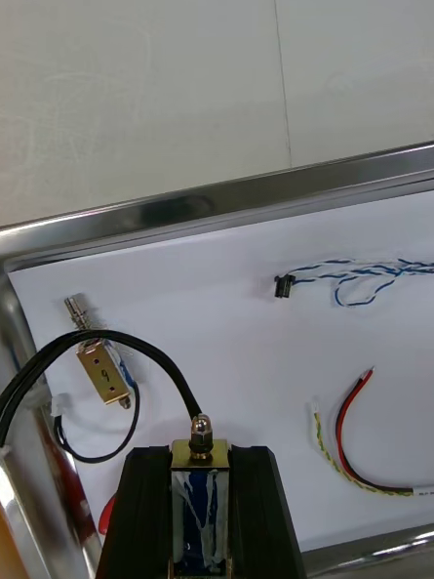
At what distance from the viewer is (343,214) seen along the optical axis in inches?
7.22

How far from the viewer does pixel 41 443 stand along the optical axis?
187mm

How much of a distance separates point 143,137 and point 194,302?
0.256 ft

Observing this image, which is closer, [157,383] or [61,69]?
[61,69]

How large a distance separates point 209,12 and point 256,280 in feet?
0.383

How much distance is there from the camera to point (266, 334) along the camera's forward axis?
195mm

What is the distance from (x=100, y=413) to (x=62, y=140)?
0.434 ft

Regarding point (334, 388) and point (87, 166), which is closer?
point (87, 166)

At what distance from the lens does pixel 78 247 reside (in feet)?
0.493

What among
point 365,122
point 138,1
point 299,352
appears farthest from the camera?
point 299,352

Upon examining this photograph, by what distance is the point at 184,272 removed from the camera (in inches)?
7.07

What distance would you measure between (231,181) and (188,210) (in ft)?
0.064

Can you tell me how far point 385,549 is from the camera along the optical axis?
0.810 feet

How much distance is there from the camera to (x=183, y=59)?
156mm

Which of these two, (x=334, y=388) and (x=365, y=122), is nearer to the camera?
(x=365, y=122)

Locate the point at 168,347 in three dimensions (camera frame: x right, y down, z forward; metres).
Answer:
(-0.024, 0.028, 0.189)

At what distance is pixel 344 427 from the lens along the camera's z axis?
22.0 centimetres

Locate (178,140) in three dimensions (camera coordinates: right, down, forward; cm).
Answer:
(-1.7, -6.5, 16.5)

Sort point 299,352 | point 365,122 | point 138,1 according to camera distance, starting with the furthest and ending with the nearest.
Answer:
point 299,352, point 365,122, point 138,1

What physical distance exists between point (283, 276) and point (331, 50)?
0.335 feet

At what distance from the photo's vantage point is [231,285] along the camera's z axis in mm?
185

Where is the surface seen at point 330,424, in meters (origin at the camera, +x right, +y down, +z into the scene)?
(0.063, 0.075, 0.218)

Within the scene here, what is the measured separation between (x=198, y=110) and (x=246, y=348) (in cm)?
11.4
